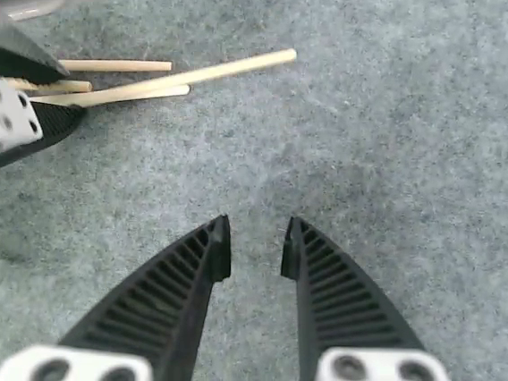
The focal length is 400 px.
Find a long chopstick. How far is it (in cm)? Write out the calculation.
Position in the image: (278, 58)
Edge pixels: (63, 101), (296, 58)
Size in the image = sqrt((296 - 63)**2 + (101 - 58)**2) = 237 px
Physical size ~ 12.2 cm
Distance = focal length * physical size / size in the image = 400 * 12.2 / 237 = 20.6 cm
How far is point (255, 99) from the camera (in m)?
0.211
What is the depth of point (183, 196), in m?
0.198
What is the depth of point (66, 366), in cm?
7.3
